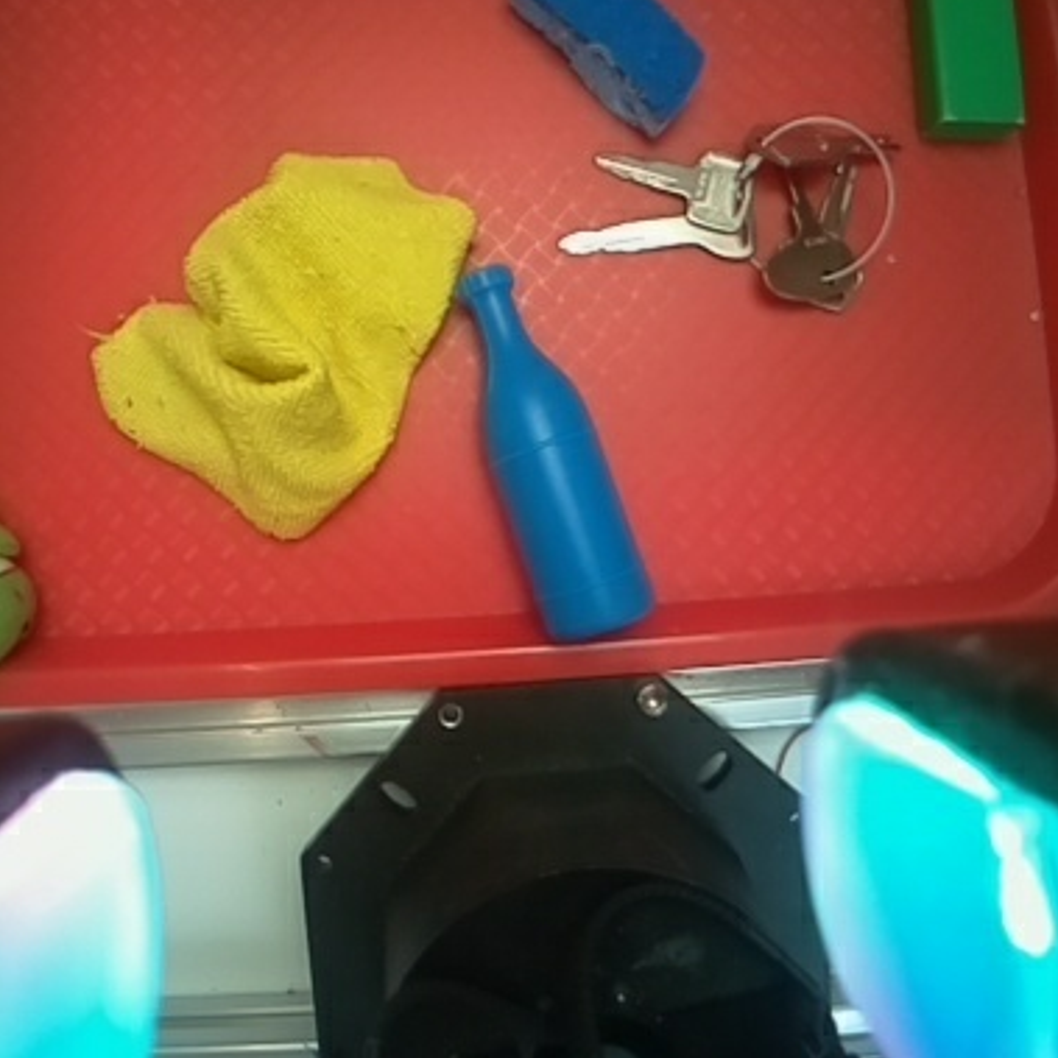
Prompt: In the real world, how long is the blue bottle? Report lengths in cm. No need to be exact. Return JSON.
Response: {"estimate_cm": 11}

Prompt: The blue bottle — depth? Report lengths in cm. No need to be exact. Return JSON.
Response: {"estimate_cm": 25}

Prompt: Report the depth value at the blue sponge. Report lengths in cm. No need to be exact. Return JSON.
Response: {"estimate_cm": 27}

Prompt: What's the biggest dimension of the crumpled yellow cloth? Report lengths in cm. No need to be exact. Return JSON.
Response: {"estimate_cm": 11}

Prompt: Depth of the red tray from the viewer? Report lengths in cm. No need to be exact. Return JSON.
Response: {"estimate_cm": 29}

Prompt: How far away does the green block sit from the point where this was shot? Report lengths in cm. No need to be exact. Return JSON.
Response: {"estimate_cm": 29}

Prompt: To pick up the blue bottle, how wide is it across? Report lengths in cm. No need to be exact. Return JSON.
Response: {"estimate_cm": 3}

